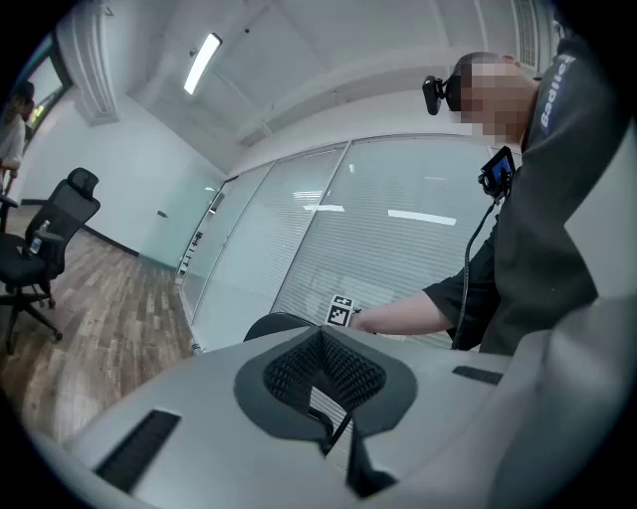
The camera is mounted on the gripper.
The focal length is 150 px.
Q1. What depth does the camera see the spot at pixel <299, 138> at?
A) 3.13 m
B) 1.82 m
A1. B

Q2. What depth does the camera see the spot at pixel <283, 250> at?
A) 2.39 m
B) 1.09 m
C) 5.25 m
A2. B

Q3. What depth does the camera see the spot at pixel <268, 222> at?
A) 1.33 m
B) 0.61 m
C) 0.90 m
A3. A

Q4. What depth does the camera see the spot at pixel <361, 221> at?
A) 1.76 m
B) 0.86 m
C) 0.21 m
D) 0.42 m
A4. B

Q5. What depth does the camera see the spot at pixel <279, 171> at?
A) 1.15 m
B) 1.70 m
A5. B

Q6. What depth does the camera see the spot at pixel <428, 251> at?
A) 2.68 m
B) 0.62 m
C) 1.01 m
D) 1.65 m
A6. B

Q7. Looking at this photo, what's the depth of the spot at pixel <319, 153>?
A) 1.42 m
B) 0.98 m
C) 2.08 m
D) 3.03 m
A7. A

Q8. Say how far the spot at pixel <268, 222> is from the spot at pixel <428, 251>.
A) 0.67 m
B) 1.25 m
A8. B

